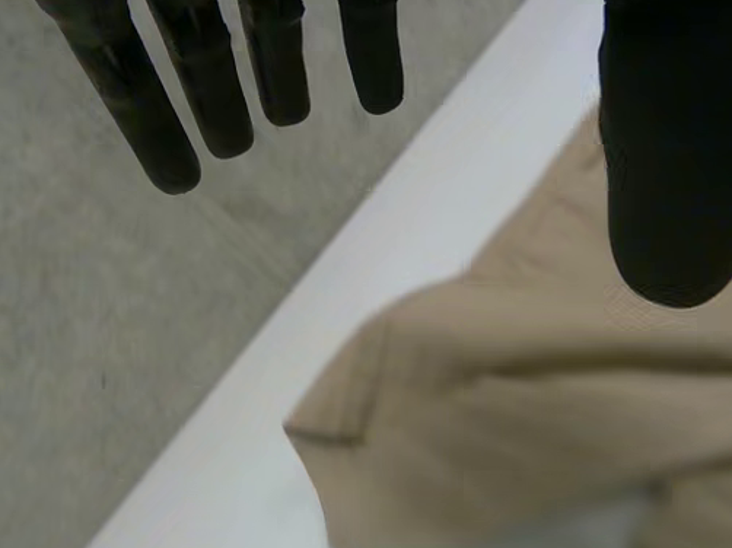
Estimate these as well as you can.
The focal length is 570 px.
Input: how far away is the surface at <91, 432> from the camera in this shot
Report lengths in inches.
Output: 23.4 in
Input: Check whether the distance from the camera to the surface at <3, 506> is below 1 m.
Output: yes
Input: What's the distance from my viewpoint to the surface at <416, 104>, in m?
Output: 0.759 m
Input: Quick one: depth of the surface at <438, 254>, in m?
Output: 0.547 m
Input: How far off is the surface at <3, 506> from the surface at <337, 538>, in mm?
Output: 367 mm
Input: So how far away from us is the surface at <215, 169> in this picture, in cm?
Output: 63.6 cm
